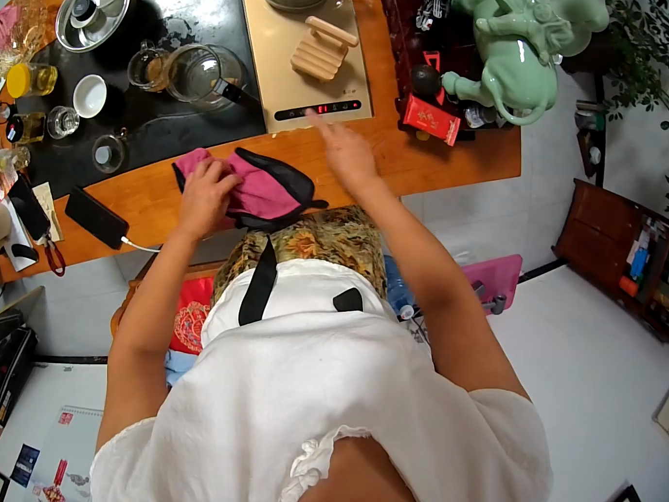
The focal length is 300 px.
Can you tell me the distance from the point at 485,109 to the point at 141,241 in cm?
73.1

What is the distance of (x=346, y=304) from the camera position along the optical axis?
371 mm

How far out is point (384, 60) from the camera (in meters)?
0.50

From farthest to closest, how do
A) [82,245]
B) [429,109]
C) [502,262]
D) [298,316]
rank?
1. [502,262]
2. [82,245]
3. [429,109]
4. [298,316]

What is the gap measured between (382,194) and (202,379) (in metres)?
0.34

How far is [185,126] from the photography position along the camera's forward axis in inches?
18.68

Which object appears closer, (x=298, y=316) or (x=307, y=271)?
(x=298, y=316)

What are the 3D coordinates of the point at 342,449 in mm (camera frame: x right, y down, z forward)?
(10, 163, 207)

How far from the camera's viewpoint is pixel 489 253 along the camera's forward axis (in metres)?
1.56

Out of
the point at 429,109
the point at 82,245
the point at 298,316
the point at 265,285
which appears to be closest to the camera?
the point at 298,316

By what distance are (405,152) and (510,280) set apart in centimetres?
123.7

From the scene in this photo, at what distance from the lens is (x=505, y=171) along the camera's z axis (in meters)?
0.62

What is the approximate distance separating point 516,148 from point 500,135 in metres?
0.07

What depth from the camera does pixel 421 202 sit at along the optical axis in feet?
4.81

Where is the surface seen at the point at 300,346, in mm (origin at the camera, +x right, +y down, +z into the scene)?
(-32, 95, 284)

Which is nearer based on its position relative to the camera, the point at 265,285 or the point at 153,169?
the point at 265,285

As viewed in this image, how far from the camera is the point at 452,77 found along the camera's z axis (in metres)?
0.41

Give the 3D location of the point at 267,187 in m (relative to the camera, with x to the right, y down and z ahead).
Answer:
(-0.123, -0.117, 0.532)

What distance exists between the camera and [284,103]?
0.49 meters

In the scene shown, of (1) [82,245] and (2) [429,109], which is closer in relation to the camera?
(2) [429,109]

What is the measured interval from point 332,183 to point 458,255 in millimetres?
1156

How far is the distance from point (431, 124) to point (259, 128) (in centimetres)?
31.1

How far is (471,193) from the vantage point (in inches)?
58.11
